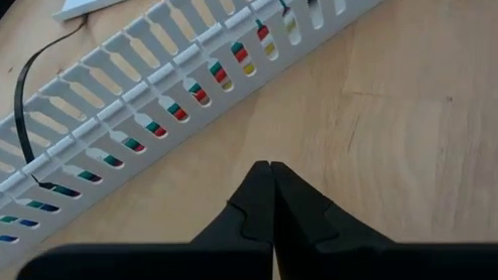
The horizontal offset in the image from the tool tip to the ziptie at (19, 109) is 13 cm left.
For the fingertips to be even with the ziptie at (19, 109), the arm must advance 7 cm.
